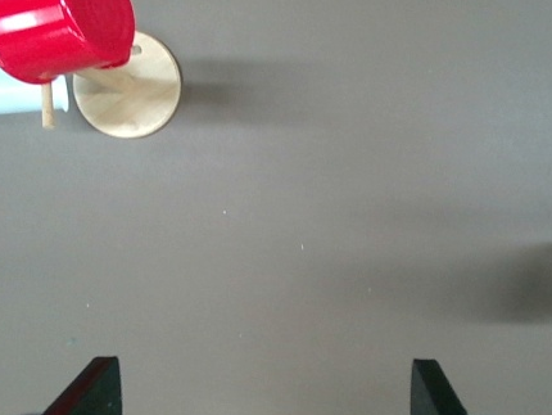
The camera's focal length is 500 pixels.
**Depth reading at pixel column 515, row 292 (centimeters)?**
60.8 centimeters

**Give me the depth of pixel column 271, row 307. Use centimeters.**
62.0 centimeters

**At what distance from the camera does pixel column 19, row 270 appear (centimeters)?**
62.6 centimeters

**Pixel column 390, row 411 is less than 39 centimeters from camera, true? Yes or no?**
no

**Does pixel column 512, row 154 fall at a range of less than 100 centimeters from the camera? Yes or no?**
yes

